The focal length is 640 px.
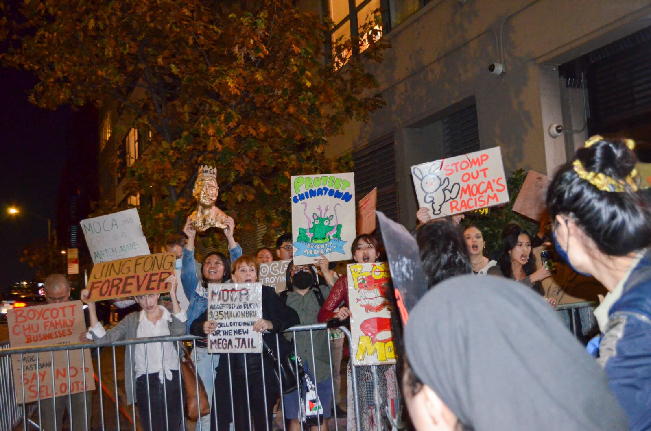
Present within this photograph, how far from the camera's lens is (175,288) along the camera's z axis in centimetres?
614

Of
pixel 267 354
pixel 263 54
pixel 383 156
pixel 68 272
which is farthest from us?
pixel 68 272

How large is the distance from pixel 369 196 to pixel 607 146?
5.29 metres

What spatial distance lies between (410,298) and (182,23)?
1016 centimetres

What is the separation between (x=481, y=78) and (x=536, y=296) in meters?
10.4

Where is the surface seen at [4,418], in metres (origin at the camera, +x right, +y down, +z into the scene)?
(-3.40, 2.15, 6.79)

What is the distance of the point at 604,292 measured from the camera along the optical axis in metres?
6.14

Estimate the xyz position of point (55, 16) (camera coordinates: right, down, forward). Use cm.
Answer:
(-495, -365, 1174)

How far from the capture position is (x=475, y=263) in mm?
6035

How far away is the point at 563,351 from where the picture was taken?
112cm

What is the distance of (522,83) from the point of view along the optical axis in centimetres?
1012

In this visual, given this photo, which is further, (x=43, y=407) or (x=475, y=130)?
(x=475, y=130)

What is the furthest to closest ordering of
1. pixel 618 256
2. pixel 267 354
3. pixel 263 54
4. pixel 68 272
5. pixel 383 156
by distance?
pixel 68 272 > pixel 383 156 > pixel 263 54 > pixel 267 354 > pixel 618 256

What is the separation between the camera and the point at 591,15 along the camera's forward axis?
8766 mm

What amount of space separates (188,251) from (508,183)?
15.4 feet

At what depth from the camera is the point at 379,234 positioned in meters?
10.0

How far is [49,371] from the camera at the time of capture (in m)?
6.31

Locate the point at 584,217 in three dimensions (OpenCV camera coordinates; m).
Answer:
(0.77, 0.01, 1.91)

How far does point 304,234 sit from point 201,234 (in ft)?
19.5

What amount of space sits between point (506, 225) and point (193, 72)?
751 cm

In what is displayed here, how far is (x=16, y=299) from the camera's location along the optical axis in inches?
998

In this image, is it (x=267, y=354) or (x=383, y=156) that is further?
(x=383, y=156)

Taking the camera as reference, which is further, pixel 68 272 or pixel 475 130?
pixel 68 272
